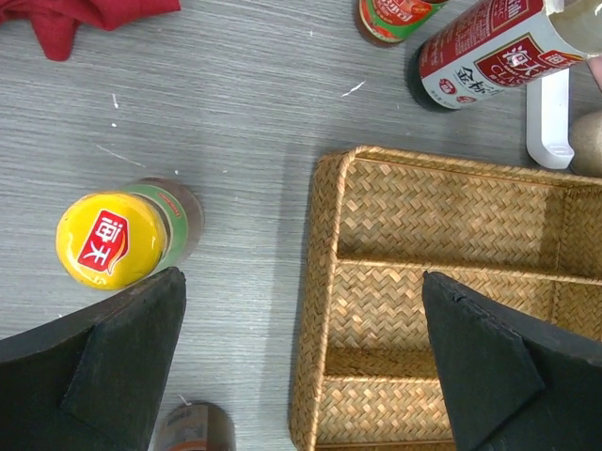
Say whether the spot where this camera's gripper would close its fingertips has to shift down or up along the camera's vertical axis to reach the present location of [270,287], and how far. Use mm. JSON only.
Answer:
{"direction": "down", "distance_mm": 32}

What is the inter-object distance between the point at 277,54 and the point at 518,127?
0.232 m

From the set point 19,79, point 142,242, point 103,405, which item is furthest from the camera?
point 19,79

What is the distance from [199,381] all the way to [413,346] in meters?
0.187

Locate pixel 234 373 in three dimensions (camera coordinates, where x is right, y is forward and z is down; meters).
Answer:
(-0.054, 0.332, 0.121)

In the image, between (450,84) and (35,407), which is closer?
(35,407)

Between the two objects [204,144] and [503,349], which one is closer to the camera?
[503,349]

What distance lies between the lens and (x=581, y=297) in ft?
1.174

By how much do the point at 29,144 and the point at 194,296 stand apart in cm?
16.1

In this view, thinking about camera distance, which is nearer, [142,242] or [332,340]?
[142,242]

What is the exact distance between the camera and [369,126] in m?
0.343

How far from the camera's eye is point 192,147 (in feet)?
1.033

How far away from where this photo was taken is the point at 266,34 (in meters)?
0.321

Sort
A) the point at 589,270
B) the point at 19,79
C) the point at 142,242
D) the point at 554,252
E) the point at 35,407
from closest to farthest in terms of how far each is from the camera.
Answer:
the point at 35,407, the point at 142,242, the point at 19,79, the point at 589,270, the point at 554,252

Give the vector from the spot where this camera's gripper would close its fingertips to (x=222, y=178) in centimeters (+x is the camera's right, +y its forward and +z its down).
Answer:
(-6.2, 17.2, -5.6)

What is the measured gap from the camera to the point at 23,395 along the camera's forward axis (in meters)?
0.066

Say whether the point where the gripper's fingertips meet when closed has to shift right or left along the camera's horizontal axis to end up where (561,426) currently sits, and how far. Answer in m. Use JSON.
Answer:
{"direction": "right", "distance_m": 0.043}

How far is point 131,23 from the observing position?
11.84 inches

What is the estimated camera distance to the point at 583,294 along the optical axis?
1.171ft

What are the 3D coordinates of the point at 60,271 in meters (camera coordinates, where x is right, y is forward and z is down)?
(-0.177, 0.301, 0.034)

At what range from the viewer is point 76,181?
29.9cm

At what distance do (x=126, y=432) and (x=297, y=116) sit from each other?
27.2cm

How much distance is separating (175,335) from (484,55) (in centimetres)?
24.2

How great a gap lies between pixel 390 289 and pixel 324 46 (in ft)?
0.698

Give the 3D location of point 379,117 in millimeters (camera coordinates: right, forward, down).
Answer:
(67, 345, -91)

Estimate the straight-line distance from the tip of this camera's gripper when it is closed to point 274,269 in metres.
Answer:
0.187

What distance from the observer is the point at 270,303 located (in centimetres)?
33.5
